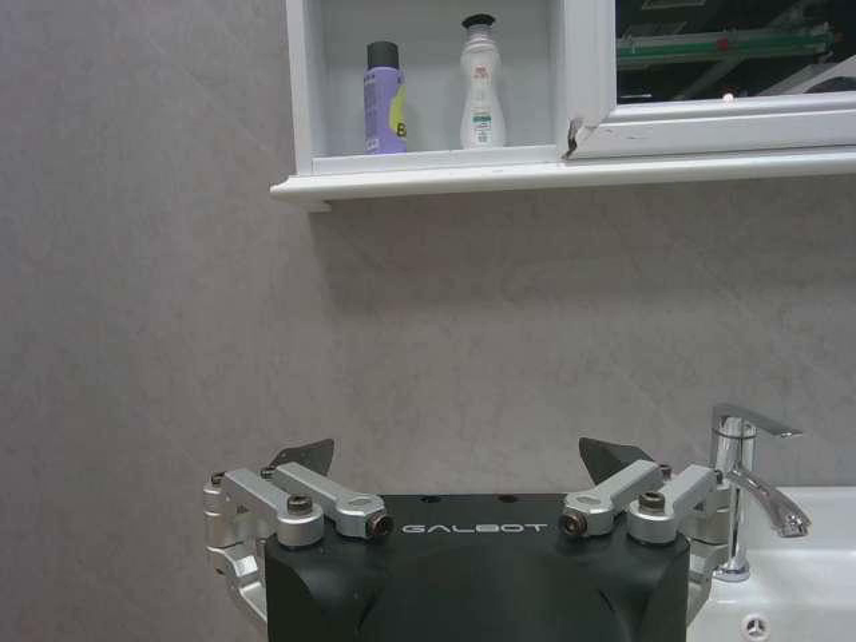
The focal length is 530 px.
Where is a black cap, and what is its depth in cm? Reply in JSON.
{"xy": [381, 52], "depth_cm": 55.4}
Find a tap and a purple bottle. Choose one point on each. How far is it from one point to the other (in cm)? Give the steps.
Tap: pixel (736, 427), depth ~ 54.4 cm
Purple bottle: pixel (384, 79), depth ~ 55.3 cm
Gap in the image plane ~ 51.8 cm
Depth gap = 55.3 - 54.4 = 0.9 cm
Distance = sqrt(gap in the image plane**2 + depth gap**2) = sqrt(51.8**2 + 0.9**2) = 51.8 cm
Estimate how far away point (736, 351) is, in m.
0.627
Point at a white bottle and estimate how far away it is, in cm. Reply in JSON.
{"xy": [483, 126], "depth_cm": 56.2}
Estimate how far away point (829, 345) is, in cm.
62.5
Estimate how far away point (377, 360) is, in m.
0.664
